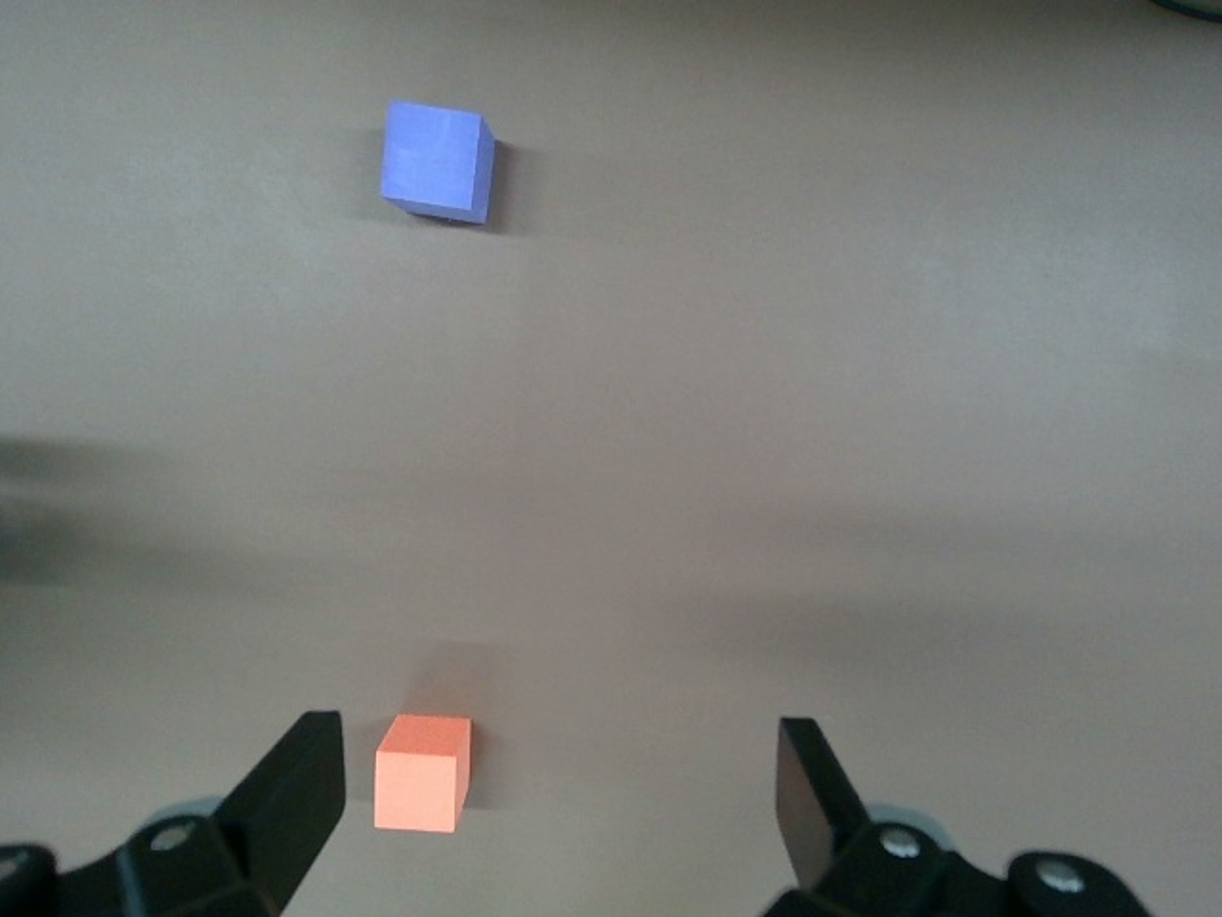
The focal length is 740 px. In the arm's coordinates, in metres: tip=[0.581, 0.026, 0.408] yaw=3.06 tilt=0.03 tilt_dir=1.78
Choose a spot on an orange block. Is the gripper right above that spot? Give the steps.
Orange block: pixel (422, 768)
Where the gripper would land: (592, 464)
Offset right in the picture ≈ -0.129 m
Offset up in the picture ≈ -0.218 m
Picture right, in the arm's axes = (cos(yaw), sin(yaw)) = (cos(3.06), sin(3.06)) = (-0.997, 0.082)
Picture up, in the arm's axes = (-sin(yaw), cos(yaw)) = (-0.082, -0.997)
Move = offset right × picture right + offset up × picture up = -0.129 × (-0.997, 0.082) + (-0.218) × (-0.082, -0.997) = (0.146, 0.207) m
Target = tip + move = (0.581, 0.026) + (0.146, 0.207) = (0.727, 0.233) m
Length of the move = √(0.146² + 0.207²) = 0.253 m
Lined up (within 0.02 m)? 0.253 ≥ 0.02, so no
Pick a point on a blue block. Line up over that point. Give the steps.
Blue block: pixel (440, 151)
Where the gripper would land: (592, 464)
Offset right in the picture ≈ -0.093 m
Offset up in the picture ≈ 0.213 m
Picture right, in the arm's axes = (cos(yaw), sin(yaw)) = (cos(3.06), sin(3.06)) = (-0.997, 0.082)
Picture up, in the arm's axes = (-sin(yaw), cos(yaw)) = (-0.082, -0.997)
Move = offset right × picture right + offset up × picture up = -0.093 × (-0.997, 0.082) + 0.213 × (-0.082, -0.997) = (0.075, -0.220) m
Target = tip + move = (0.581, 0.026) + (0.075, -0.220) = (0.656, -0.194) m
Length of the move = √(0.075² + (-0.220)²) = 0.232 m
Lined up already (within 0.02 m)? 0.232 ≥ 0.02, so no
